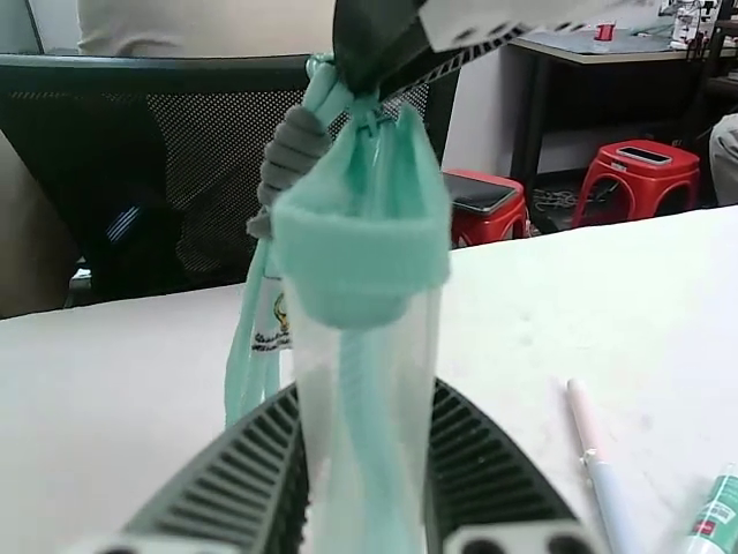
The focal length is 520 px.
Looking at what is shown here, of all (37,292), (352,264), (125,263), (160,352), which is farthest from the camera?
(37,292)

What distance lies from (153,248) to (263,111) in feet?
0.82

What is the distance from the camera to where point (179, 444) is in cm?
31.5

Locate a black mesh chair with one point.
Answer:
(150, 150)

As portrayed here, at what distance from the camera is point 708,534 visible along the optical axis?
0.27 m

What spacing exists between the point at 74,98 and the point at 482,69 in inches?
78.15

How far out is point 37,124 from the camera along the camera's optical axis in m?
0.48

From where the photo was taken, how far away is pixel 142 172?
56.4cm

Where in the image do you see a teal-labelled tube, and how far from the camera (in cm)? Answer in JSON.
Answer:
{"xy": [721, 521], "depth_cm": 27.1}

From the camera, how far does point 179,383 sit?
0.36m

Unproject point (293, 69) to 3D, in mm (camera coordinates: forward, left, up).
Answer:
(499, 74, 202)

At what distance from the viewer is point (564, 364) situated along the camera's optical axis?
0.39 meters

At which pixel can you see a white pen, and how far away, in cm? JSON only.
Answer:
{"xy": [593, 450], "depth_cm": 32.1}

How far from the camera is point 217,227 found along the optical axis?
63.9 centimetres

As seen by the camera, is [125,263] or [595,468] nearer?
[595,468]

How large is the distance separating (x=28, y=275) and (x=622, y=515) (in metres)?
1.24

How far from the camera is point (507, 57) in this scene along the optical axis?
2.14 meters

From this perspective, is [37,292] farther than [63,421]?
Yes

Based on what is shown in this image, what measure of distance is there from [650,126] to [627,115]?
0.13 metres

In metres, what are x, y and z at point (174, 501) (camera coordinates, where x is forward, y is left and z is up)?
(0.091, 0.034, -0.038)
